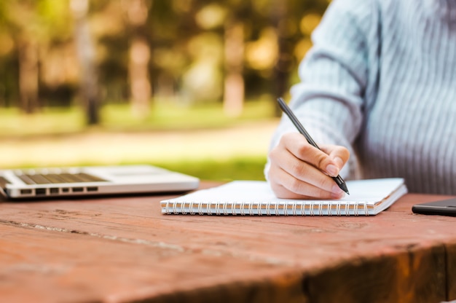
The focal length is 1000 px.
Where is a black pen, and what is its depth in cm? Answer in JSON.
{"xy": [308, 138], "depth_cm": 103.3}
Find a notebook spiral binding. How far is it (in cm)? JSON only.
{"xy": [267, 209], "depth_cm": 95.0}
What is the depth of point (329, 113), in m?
1.301
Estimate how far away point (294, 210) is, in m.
0.949
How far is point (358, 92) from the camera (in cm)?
136.9
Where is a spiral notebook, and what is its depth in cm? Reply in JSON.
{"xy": [272, 206], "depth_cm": 95.1}
